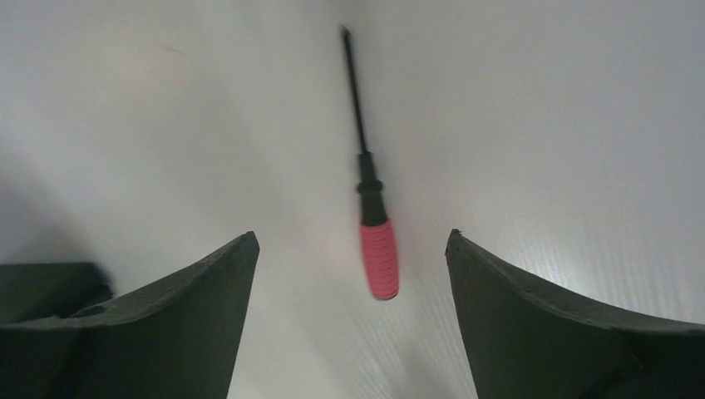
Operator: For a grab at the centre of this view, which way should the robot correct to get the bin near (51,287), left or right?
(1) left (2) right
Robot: (1) left
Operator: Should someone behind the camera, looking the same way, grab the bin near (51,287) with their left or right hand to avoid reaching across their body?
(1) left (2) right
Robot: (1) left
